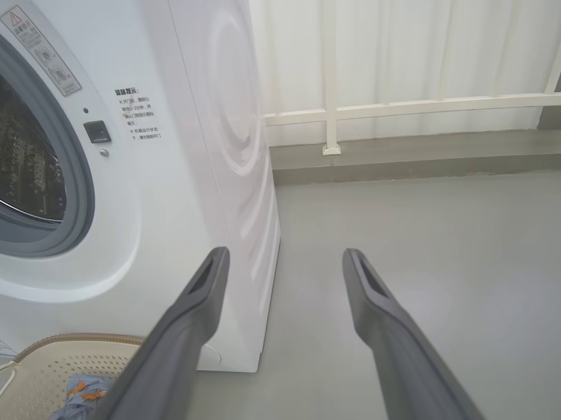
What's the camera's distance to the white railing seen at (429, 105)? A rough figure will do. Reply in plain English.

I'd estimate 111 cm.

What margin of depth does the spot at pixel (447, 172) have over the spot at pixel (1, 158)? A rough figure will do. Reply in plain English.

Depth difference is 57 cm.

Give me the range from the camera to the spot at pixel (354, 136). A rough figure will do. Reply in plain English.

About 131 cm.

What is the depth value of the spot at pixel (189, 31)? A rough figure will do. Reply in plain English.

That's 30 cm.

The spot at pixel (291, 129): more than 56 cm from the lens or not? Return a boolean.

True

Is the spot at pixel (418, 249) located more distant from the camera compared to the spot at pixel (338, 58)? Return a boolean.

False

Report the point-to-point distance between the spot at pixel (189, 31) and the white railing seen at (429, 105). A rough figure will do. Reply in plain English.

Around 107 cm.

